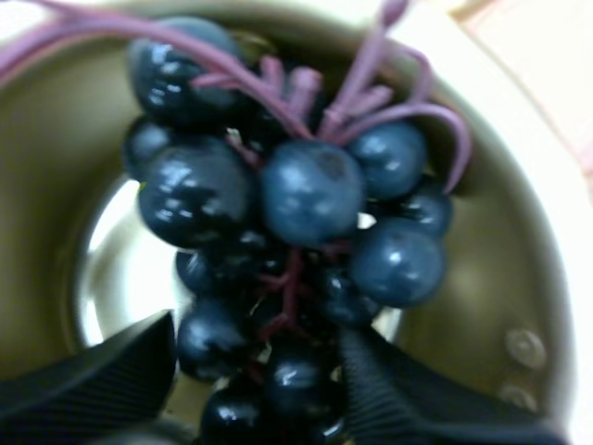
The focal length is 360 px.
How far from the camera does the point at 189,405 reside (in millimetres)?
146

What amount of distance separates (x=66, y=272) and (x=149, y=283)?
30 mm

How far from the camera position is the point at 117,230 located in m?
0.14

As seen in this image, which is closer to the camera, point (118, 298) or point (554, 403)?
point (554, 403)

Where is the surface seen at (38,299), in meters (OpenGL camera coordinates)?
(-0.092, -0.026, -0.125)

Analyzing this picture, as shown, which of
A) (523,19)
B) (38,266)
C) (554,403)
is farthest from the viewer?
(523,19)

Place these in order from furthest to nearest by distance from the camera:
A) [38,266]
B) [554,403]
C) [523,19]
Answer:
[523,19] > [38,266] > [554,403]

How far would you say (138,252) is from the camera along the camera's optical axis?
13.8 cm

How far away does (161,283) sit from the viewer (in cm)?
14.0

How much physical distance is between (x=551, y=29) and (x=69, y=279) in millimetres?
216

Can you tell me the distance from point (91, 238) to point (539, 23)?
198 millimetres

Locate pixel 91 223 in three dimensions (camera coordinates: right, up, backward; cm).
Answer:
(-7.7, 0.1, -13.3)

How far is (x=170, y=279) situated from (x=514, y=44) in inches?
6.63

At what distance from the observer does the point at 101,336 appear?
5.48 inches

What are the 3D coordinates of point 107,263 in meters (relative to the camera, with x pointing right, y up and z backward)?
(-0.073, -0.014, -0.137)

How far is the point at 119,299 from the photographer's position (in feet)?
0.46

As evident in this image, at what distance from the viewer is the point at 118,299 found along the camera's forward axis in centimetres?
13.9

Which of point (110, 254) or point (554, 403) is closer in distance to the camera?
point (554, 403)

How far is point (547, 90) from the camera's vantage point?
15.0cm

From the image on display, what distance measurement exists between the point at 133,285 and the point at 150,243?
0.058 feet

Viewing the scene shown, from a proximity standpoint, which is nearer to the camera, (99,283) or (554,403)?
(554,403)

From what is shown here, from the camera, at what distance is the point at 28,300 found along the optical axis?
0.12 meters
